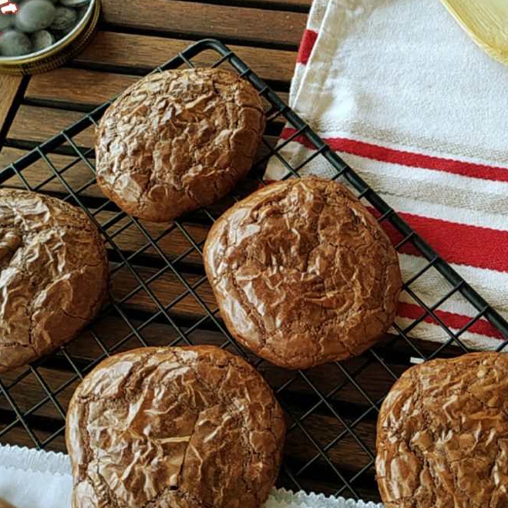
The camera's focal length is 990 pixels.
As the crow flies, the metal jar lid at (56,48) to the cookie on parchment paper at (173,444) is 0.217 meters.
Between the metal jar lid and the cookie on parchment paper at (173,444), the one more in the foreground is the cookie on parchment paper.
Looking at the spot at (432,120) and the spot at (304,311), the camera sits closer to the spot at (304,311).
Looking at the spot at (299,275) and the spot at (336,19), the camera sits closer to the spot at (299,275).
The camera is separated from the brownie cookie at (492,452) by 0.356 meters.
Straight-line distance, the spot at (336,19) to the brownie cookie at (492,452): 0.233 meters.
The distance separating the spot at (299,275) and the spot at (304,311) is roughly 0.015 meters.
